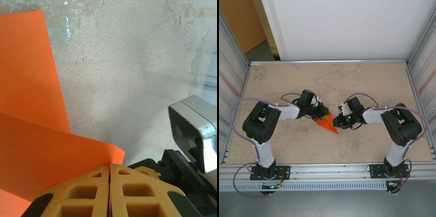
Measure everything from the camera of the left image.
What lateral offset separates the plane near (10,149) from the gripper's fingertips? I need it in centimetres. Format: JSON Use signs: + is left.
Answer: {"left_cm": 3.4}
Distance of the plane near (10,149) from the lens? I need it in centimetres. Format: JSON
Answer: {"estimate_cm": 6.0}
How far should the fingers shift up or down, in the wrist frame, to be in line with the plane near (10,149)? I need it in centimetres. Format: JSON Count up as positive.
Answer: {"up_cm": 3.2}
